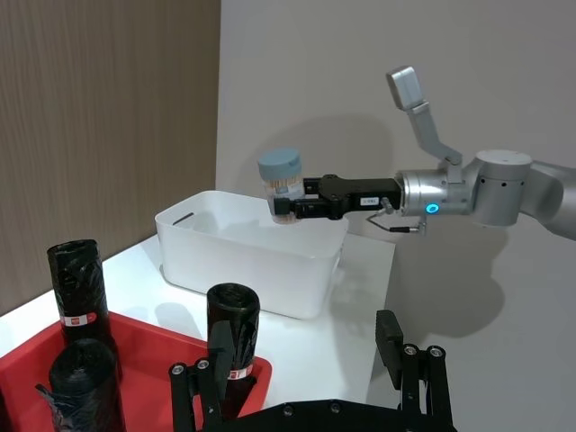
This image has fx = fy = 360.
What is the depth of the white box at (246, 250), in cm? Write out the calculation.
Real size ≈ 27.7 cm
Endpoints: (157, 229), (333, 271)
Apparent size = √((333 − 157)² + (271 − 229)²) = 181 px
Distance from the camera = focal length × real size / apparent size = 360 × 27.7 / 181 = 55.1 cm
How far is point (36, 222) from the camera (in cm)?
50.5
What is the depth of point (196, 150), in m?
0.84
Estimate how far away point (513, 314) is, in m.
0.78
